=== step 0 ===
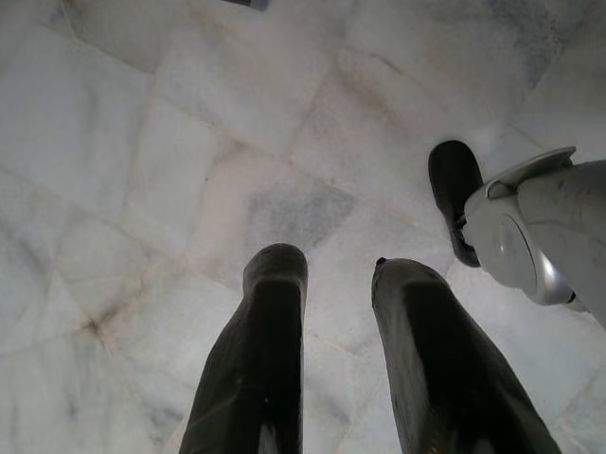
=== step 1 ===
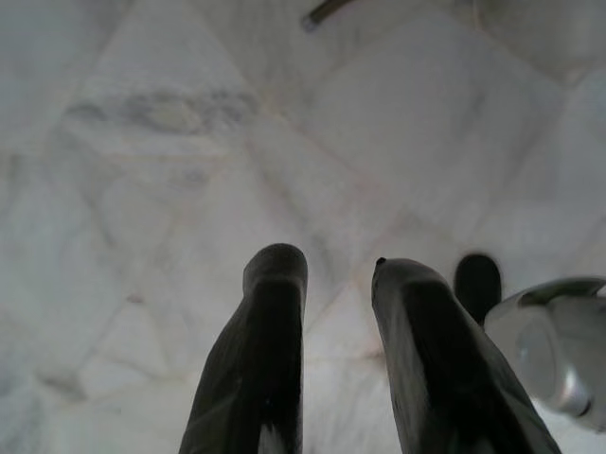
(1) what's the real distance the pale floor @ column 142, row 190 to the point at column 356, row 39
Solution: 0.467 metres.
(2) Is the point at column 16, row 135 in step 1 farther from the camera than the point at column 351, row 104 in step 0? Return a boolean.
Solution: True
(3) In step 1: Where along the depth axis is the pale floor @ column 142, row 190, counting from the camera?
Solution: 0.721 metres.
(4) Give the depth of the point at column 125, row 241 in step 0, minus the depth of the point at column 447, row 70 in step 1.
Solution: 0.115 metres.
